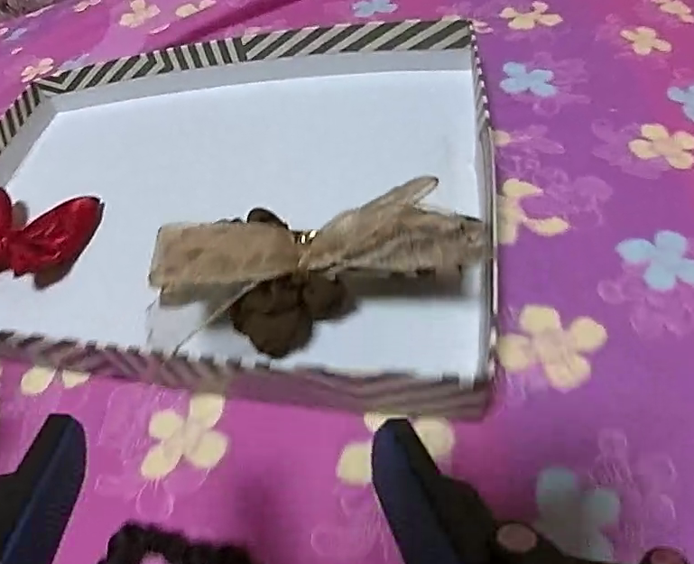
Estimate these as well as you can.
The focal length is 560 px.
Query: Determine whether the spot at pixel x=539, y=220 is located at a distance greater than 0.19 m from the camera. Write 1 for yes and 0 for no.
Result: 1
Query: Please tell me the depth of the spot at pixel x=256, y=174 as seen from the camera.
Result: It's about 29.3 cm away.
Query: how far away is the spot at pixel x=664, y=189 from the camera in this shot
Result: About 24.5 cm from the camera.
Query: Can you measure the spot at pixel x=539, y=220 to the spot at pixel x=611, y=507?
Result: roughly 13.1 cm
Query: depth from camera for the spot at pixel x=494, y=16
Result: The depth is 36.4 cm.
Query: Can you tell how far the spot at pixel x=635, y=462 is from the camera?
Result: The depth is 17.3 cm.
